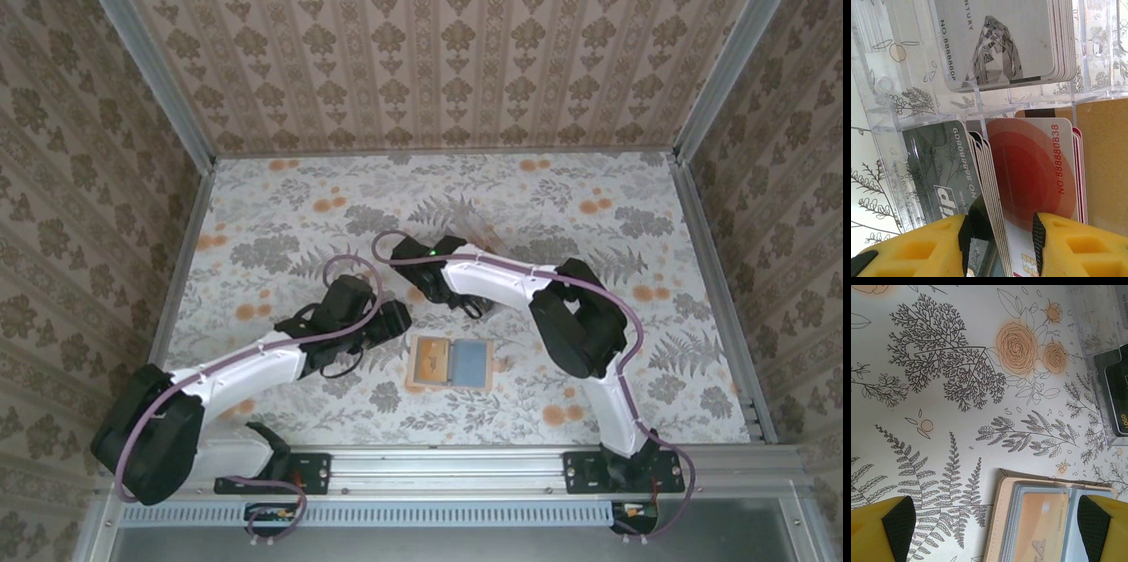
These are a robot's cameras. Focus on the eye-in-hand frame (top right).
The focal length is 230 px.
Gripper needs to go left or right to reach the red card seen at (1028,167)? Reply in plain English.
Relative to the end effector, the red card seen at (1028,167) falls on the right.
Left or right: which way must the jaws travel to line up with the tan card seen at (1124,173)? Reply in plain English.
Measured against the claw, the tan card seen at (1124,173) lies right.
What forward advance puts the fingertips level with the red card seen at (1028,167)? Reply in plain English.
For the fingertips to be even with the red card seen at (1028,167), the arm must advance 0.8 centimetres.
